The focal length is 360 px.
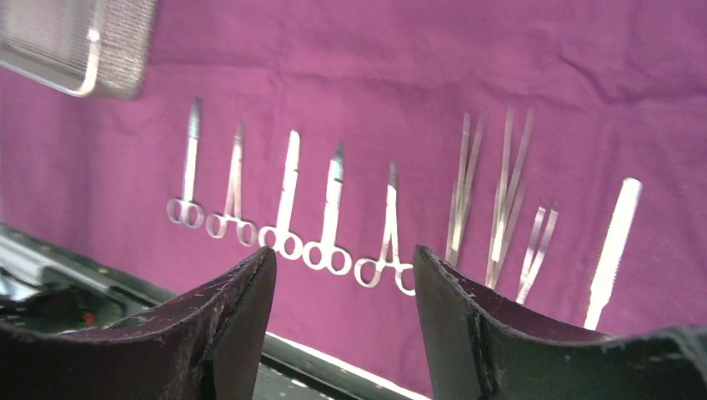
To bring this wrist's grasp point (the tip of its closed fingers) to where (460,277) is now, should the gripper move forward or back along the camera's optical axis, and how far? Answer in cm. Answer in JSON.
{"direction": "back", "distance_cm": 4.1}

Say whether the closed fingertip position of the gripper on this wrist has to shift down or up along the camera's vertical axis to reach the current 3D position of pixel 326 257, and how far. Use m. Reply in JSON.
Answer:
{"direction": "down", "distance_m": 0.037}

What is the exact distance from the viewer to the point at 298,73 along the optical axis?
372mm

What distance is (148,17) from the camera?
43.7 centimetres

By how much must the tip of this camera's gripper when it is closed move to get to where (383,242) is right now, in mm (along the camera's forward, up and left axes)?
(201, -18, -33)

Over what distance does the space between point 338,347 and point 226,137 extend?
26.6cm

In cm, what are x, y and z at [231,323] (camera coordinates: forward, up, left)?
(9.2, -3.1, 3.1)

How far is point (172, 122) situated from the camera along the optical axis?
1.465 feet

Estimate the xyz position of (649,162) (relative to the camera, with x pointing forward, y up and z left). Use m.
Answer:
(0.263, 0.029, -0.219)

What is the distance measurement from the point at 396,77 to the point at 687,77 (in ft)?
0.700

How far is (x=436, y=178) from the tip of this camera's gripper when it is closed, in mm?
198

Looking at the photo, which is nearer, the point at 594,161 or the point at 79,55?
the point at 594,161

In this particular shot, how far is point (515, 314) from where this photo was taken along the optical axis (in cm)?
8.0

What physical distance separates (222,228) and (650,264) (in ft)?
1.354

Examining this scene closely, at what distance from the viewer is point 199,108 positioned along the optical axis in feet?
1.405

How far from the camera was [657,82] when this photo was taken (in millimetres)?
258

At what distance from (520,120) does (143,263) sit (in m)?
0.487

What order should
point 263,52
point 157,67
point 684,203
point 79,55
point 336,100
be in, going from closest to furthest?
1. point 684,203
2. point 336,100
3. point 263,52
4. point 157,67
5. point 79,55

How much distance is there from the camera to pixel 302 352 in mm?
404

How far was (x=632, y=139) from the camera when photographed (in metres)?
0.266

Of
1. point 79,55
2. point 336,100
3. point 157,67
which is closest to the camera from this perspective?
point 336,100

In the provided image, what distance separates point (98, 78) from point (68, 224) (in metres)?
0.269

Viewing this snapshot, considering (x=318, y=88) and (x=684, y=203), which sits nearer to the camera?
(x=684, y=203)

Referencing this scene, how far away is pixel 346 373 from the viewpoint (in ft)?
1.255

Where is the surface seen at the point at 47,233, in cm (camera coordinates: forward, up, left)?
(56.9, -5.0, 48.9)

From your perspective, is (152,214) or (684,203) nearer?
(684,203)

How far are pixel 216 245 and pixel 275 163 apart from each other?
0.130 metres
